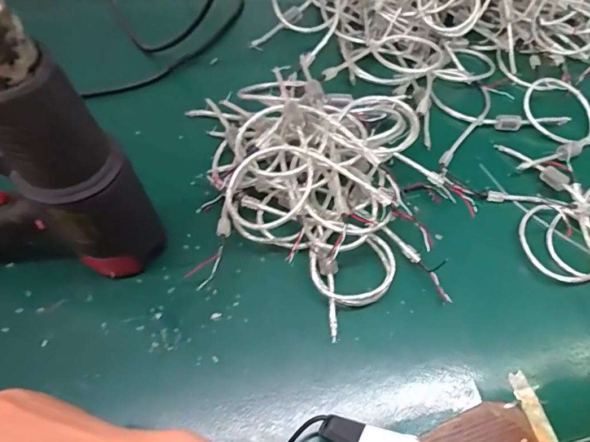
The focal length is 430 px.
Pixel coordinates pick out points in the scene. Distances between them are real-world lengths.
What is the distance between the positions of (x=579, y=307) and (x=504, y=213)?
0.113m

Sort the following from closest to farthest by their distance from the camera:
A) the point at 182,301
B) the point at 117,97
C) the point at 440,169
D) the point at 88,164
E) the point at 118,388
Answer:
the point at 88,164 < the point at 118,388 < the point at 182,301 < the point at 440,169 < the point at 117,97

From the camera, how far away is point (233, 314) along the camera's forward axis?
365 millimetres

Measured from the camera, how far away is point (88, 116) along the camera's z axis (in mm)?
293

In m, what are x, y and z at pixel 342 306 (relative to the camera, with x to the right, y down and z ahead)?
(0.043, 0.076, 0.364)

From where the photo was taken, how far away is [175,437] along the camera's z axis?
0.770 feet

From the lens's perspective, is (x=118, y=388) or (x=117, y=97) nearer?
(x=118, y=388)

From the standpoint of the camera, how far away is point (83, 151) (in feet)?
0.971

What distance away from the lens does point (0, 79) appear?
25.0 cm

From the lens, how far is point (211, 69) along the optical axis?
1.816 feet

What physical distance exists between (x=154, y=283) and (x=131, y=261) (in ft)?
0.085

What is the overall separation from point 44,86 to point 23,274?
0.199 metres

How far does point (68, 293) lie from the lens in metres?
0.374

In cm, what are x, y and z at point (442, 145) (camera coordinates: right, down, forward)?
(16.6, -8.1, 47.0)

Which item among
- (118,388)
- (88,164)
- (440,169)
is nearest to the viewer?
(88,164)

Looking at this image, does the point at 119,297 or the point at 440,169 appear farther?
the point at 440,169

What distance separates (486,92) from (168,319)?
1.420ft

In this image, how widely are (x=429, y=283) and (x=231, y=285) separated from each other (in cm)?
17.6

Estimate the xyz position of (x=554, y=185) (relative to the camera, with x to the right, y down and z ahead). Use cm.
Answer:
(27.1, -3.7, 42.5)

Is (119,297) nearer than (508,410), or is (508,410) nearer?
(508,410)

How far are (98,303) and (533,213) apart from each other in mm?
404

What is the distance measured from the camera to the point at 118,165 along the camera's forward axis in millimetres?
320

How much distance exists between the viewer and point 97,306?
368 millimetres
